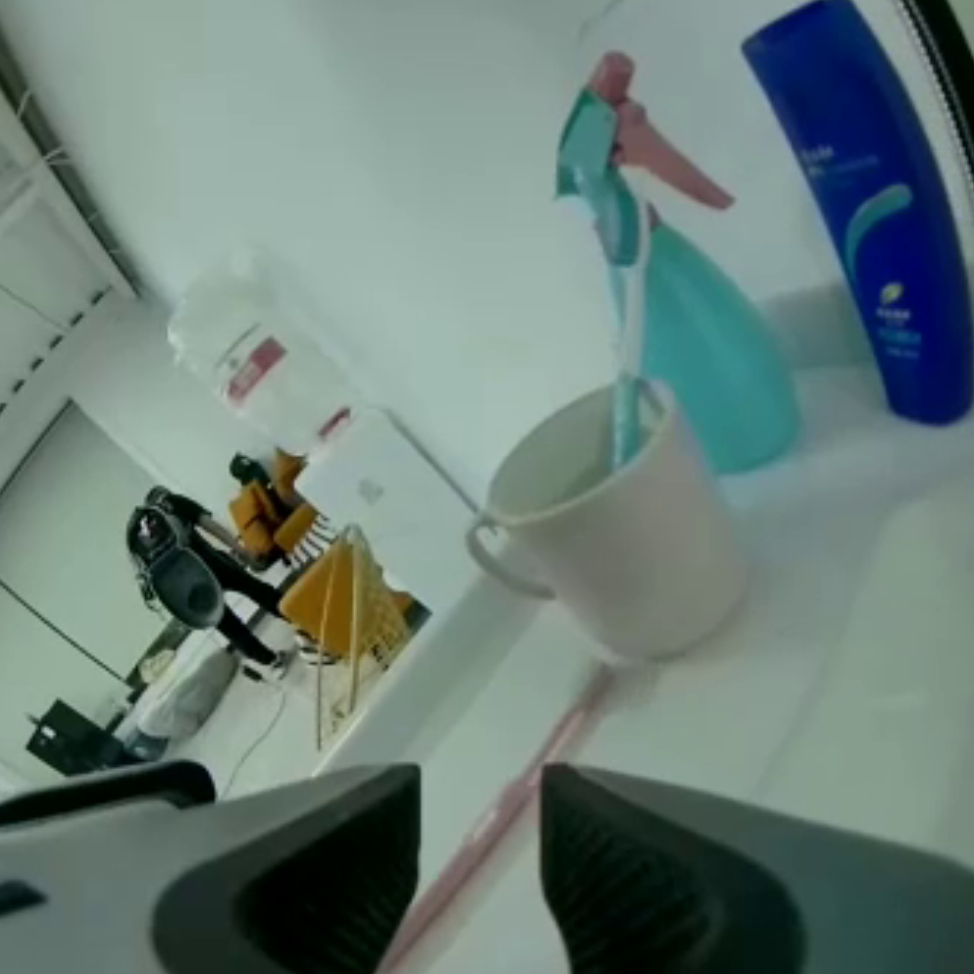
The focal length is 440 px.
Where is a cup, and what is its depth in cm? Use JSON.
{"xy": [634, 548], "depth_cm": 14.7}
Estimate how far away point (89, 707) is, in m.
3.14
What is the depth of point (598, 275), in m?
0.33
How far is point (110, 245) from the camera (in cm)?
205.7
